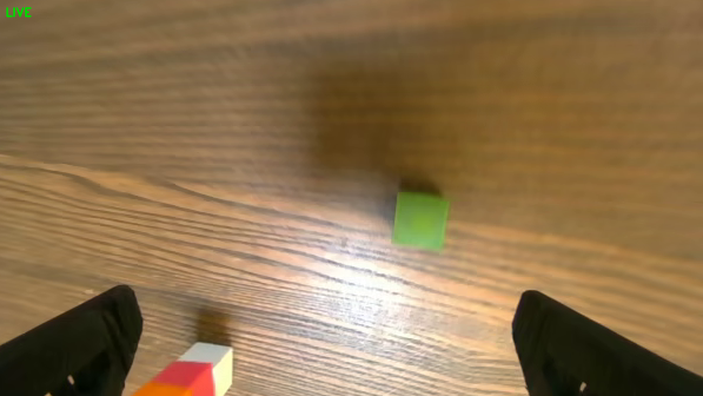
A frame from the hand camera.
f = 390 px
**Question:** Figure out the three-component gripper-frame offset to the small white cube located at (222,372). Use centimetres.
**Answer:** left by 6.4, down by 13.4, forward by 7.9

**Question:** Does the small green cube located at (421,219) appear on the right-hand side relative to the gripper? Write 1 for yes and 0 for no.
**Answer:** 1

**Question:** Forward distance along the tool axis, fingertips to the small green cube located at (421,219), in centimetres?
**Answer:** 9.3

